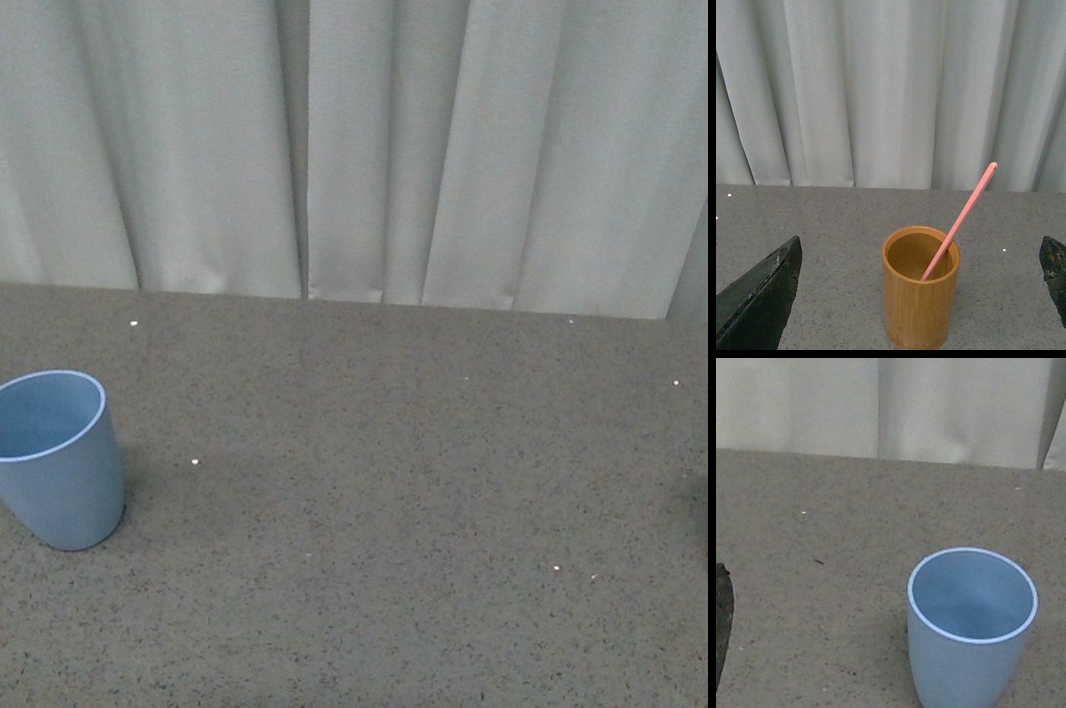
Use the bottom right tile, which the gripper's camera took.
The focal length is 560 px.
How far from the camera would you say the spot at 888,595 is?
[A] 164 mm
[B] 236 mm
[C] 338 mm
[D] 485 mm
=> [D]
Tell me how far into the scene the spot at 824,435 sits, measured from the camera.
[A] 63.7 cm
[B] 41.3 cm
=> [A]
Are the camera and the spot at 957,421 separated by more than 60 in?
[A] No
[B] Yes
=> [A]
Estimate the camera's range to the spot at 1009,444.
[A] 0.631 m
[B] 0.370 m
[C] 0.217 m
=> [A]
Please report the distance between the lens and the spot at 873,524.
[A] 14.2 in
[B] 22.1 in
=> [B]
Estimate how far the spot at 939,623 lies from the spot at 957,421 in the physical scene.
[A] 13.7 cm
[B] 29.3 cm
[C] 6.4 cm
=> [B]
